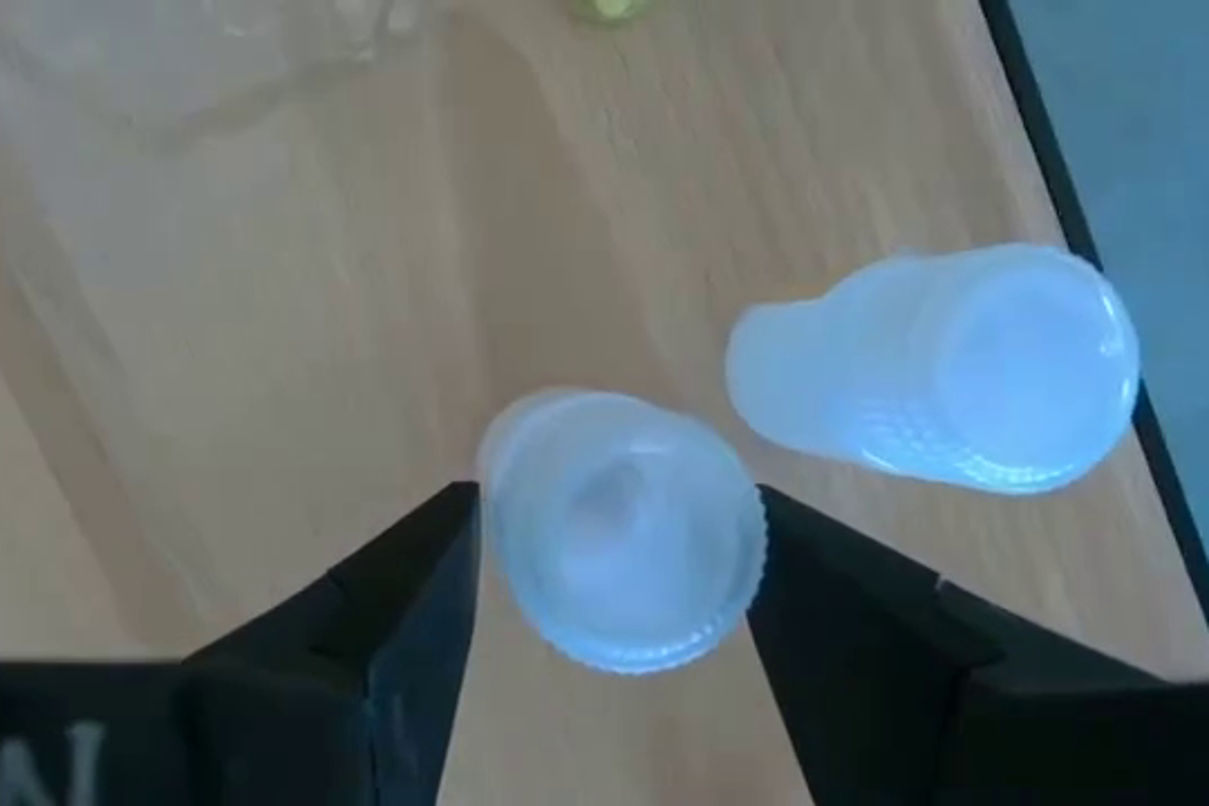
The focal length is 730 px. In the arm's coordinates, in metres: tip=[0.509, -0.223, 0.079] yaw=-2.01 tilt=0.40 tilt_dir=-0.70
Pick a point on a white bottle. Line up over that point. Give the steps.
White bottle: pixel (619, 527)
Going straight down, the gripper lands at: (608, 518)
Offset right in the image ≈ -0.002 m
Offset up in the image ≈ 0.001 m
Image right, in the arm's axes = (cos(yaw), sin(yaw)) = (cos(-2.01), sin(-2.01)) = (-0.425, -0.905)
Image up, in the arm's axes = (-sin(yaw), cos(yaw)) = (0.905, -0.425)
Move = offset right × image right + offset up × image up = -0.002 × (-0.425, -0.905) + 0.001 × (0.905, -0.425) = (0.002, 0.001) m
Goal = tip + move = (0.509, -0.223) + (0.002, 0.001) = (0.511, -0.222) m
Distance to move = √(0.002² + 0.001²) = 0.002 m
Lined up already (within 0.02 m)? 0.002 < 0.02, so yes
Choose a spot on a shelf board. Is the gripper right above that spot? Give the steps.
Shelf board: pixel (162, 336)
Going straight down, the gripper lands at: (608, 518)
Offset right in the image ≈ -0.077 m
Offset up in the image ≈ 0.029 m
Image right, in the arm's axes = (cos(yaw), sin(yaw)) = (cos(-2.01), sin(-2.01)) = (-0.425, -0.905)
Image up, in the arm's axes = (-sin(yaw), cos(yaw)) = (0.905, -0.425)
Move = offset right × image right + offset up × image up = -0.077 × (-0.425, -0.905) + 0.029 × (0.905, -0.425) = (0.059, 0.057) m
Goal = tip + move = (0.509, -0.223) + (0.059, 0.057) = (0.568, -0.166) m
Distance to move = √(0.059² + 0.057²) = 0.082 m
Lined up (within 0.02 m)? 0.082 ≥ 0.02, so no
